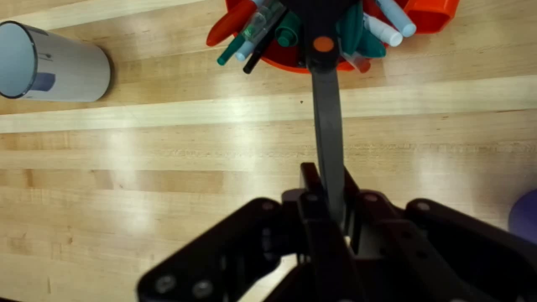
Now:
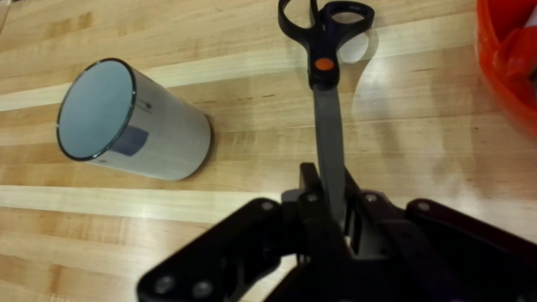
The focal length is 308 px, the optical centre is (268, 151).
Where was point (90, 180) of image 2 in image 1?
[31, 106]
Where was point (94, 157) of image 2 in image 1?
[22, 95]
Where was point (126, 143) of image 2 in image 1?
[40, 83]
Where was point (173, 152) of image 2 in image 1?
[80, 84]
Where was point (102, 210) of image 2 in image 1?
[47, 128]
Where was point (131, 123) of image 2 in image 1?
[39, 71]
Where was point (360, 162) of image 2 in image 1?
[207, 78]
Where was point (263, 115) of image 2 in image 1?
[145, 47]
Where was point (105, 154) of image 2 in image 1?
[29, 93]
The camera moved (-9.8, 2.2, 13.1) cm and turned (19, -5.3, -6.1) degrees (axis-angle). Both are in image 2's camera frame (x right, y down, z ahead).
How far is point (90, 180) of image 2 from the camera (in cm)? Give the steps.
In image 1: (31, 106)
Lens distortion: small
Without the rotation = (31, 106) rotated by (-19, 5.3, 6.1) degrees = (75, 187)
Shift in x = 75 - 90 = -15 px
Pixels from centre = 75 - 268 = -193 px
Depth = (focal length * move right - pixels from centre * move ahead) / shift = (308 * (-9.8) - (-193) * 13.1) / (-15) = (-3018.4 - (-2528.3)) / (-15) = -490.1 / (-15) = 32.7 cm
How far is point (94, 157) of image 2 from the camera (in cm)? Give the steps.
In image 1: (22, 95)
Lens distortion: small
Without the rotation = (22, 95) rotated by (-19, 5.3, 6.1) degrees = (71, 176)
Shift in x = 71 - 94 = -23 px
Pixels from centre = 71 - 268 = -197 px
Depth = (focal length * move right - pixels from centre * move ahead) / shift = (308 * (-9.8) - (-197) * 13.1) / (-23) = (-3018.4 - (-2580.7)) / (-23) = -437.7 / (-23) = 19.0 cm
